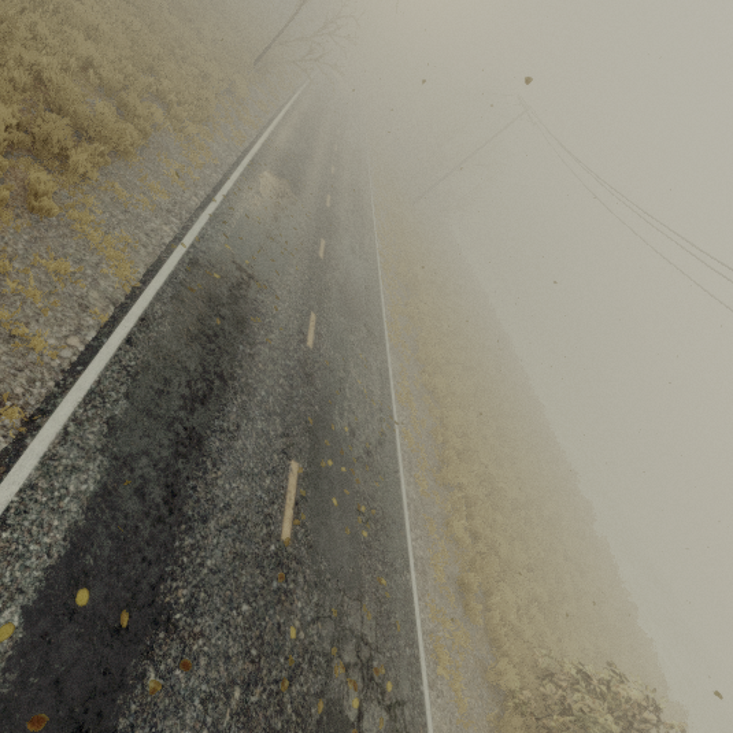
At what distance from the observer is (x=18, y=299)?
18.6 ft

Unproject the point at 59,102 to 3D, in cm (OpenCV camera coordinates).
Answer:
(-595, -513, 796)

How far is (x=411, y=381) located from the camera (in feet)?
52.3

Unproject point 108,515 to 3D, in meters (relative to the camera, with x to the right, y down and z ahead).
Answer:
(-2.98, 1.71, 5.02)

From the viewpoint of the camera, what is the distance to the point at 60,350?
5749 mm

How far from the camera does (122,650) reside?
4472 mm

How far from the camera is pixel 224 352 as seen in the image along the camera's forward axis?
8083 mm

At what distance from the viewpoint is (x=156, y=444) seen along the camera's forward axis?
19.6ft

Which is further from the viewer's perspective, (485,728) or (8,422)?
(485,728)

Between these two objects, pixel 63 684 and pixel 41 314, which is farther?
pixel 41 314

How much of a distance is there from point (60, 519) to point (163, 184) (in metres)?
8.03

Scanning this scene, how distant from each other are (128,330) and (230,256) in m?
4.04

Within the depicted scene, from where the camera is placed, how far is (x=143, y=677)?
4493 millimetres

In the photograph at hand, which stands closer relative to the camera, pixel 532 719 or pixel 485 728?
pixel 485 728

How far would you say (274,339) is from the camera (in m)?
9.65

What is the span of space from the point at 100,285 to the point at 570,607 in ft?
56.9

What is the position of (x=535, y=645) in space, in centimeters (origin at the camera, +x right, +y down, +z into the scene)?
(435, 722, 1202)

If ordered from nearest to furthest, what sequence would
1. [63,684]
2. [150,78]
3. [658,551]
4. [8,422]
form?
1. [63,684]
2. [8,422]
3. [150,78]
4. [658,551]

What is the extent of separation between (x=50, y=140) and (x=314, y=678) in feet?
30.7

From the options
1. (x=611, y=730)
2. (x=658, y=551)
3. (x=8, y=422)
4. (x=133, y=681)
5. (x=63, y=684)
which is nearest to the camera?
(x=63, y=684)
